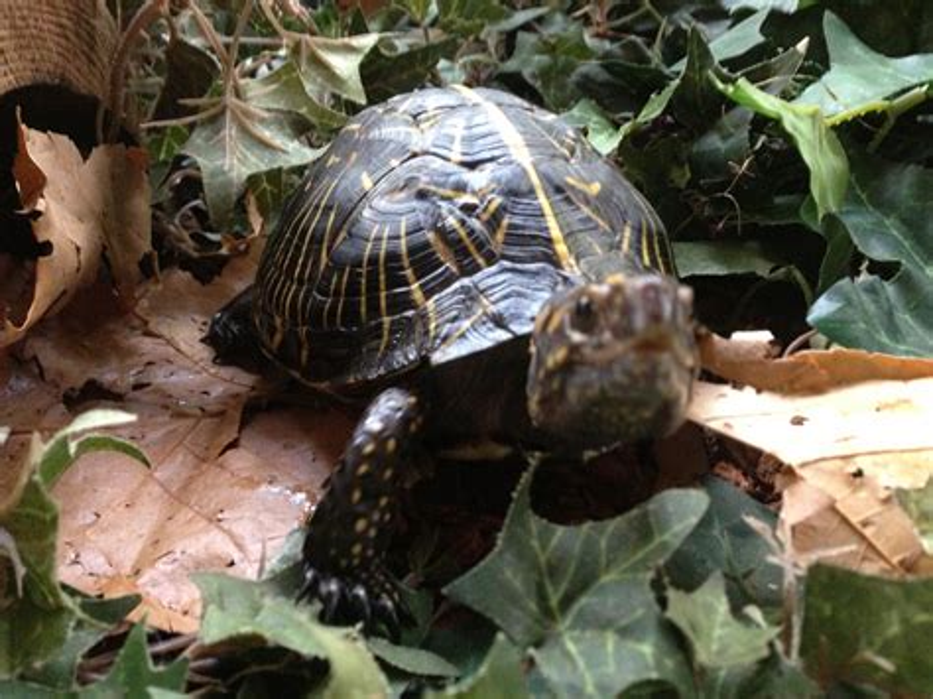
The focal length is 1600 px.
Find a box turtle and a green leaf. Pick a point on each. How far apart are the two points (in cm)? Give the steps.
Box turtle: pixel (461, 308), depth ~ 39.5 cm
Green leaf: pixel (243, 150), depth ~ 46.9 cm
Offset in the image plane ~ 8.0 cm
Depth offset = 46.9 - 39.5 = 7.4 cm
Distance = sqrt(offset in the image plane**2 + depth offset**2) = sqrt(8.0**2 + 7.4**2) = 10.9 cm
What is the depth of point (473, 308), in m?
0.392
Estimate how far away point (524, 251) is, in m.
0.400
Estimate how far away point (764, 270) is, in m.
0.461
